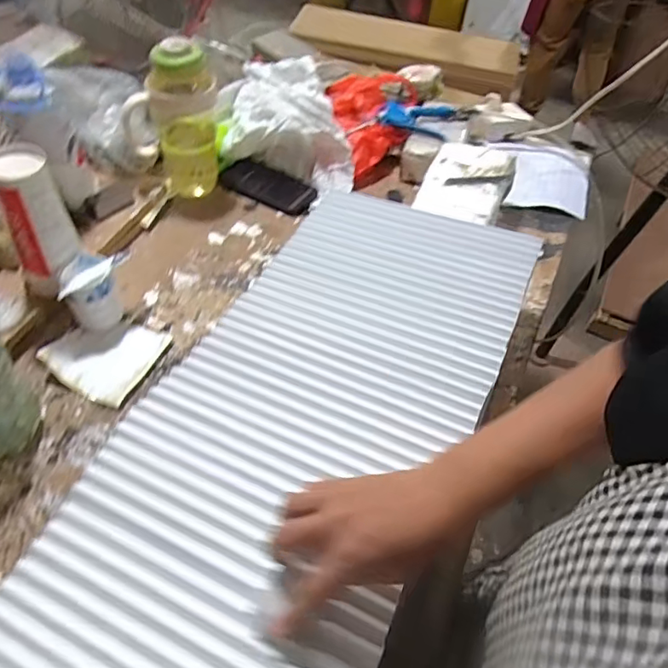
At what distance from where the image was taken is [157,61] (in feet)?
2.408

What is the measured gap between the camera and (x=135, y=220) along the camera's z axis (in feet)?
2.659

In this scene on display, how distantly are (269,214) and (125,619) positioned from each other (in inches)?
23.93

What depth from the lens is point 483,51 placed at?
1.933 metres

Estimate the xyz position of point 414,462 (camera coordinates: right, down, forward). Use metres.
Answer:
(0.096, 0.152, 0.645)

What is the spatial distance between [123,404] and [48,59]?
0.631m

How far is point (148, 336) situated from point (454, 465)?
46.5 cm

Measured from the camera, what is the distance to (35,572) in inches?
16.89

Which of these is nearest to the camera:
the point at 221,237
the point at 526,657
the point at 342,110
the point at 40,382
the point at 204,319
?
the point at 526,657

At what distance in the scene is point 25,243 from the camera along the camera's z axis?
0.633m

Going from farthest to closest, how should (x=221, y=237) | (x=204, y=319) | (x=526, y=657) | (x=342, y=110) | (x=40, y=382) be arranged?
(x=342, y=110), (x=221, y=237), (x=204, y=319), (x=40, y=382), (x=526, y=657)

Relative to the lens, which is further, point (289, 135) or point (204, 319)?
point (289, 135)

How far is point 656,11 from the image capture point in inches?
68.62

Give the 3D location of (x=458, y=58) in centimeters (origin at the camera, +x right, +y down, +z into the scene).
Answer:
(45.0, -99.3, 195.7)

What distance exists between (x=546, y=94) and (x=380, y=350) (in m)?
2.302

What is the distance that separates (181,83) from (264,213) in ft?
0.709

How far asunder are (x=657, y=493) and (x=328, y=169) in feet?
2.454

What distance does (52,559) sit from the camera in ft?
1.430

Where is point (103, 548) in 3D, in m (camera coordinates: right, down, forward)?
(-0.188, 0.175, 0.444)

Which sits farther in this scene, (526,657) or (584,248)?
(584,248)

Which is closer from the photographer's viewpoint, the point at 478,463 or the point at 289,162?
the point at 478,463

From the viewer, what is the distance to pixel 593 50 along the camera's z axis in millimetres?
1889

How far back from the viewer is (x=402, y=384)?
694mm
